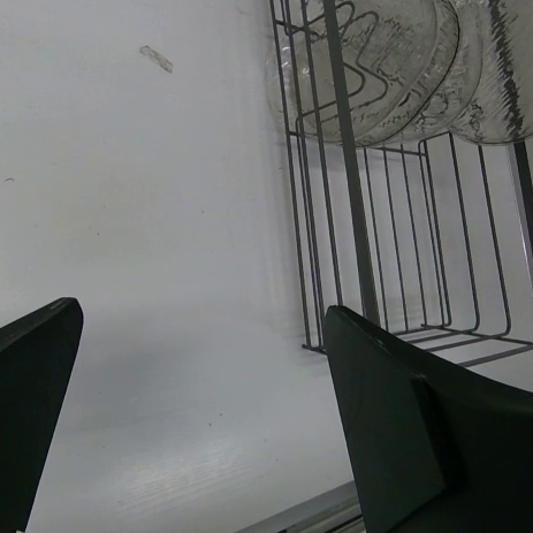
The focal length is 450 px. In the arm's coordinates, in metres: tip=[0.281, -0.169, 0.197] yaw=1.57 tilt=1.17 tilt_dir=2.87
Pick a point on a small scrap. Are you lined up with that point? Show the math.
Small scrap: at (155, 58)
Going straight down, the gripper lands at: (64, 332)
Error right in the image ≈ 0.054 m
Error up in the image ≈ 0.222 m
Image right, in the arm's axes = (cos(yaw), sin(yaw)) = (cos(1.57), sin(1.57)) = (0.001, 1.000)
Image up, in the arm's axes = (-sin(yaw), cos(yaw)) = (-1.000, 0.001)
Move = error right × image right + error up × image up = 0.054 × (0.001, 1.000) + 0.222 × (-1.000, 0.001) = (-0.222, 0.054) m
Goal = tip + move = (0.281, -0.169) + (-0.222, 0.054) = (0.059, -0.115) m
Distance to move = √((-0.222)² + 0.054²) = 0.228 m
Lined up (within 0.02 m)? 0.228 ≥ 0.02, so no
